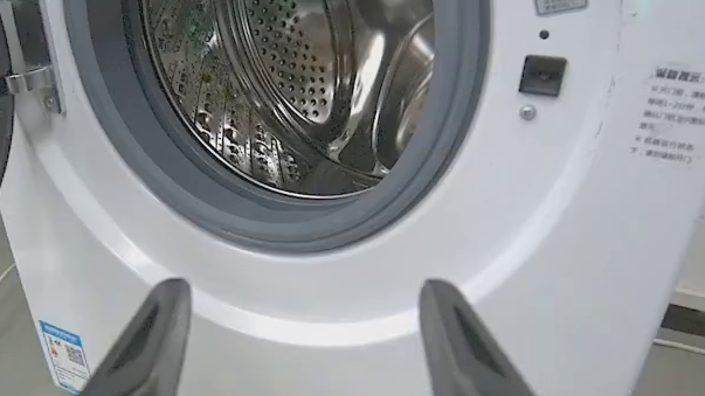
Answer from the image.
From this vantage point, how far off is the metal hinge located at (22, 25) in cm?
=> 46.5 cm
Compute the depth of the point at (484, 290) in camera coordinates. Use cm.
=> 39.4 cm
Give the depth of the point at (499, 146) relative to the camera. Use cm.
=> 37.0 cm
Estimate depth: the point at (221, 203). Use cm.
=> 49.7 cm
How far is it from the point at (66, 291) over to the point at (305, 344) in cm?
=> 29.3 cm
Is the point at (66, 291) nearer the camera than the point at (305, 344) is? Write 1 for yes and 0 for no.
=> 0
